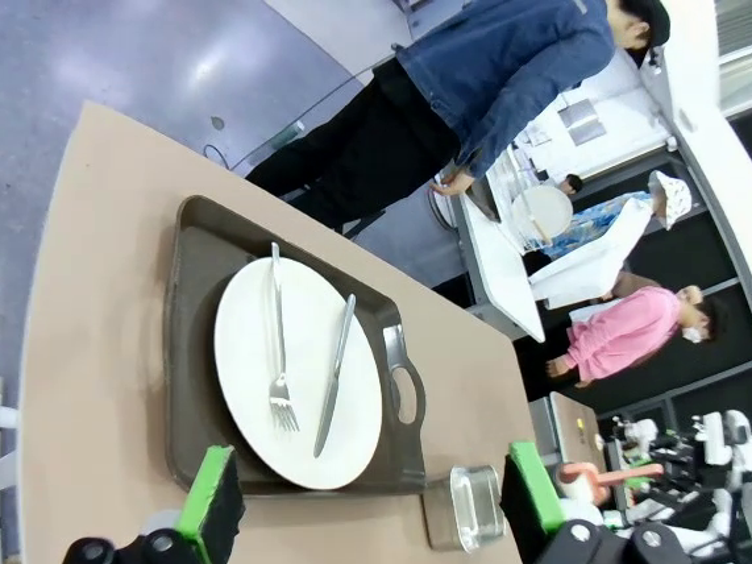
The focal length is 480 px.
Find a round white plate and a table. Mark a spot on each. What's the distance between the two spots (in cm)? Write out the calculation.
Round white plate: pixel (307, 341), depth ~ 53.0 cm
Table: pixel (91, 330), depth ~ 33.3 cm
Gap across the image ~ 15.0 cm
Depth gap = 53.0 - 33.3 = 19.7 cm
Straight-line distance = sqrt(gap across the image**2 + depth gap**2) = sqrt(15.0**2 + 19.7**2) = 24.8 cm
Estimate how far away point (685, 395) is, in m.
3.535
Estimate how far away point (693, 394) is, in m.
3.486
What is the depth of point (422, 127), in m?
1.087
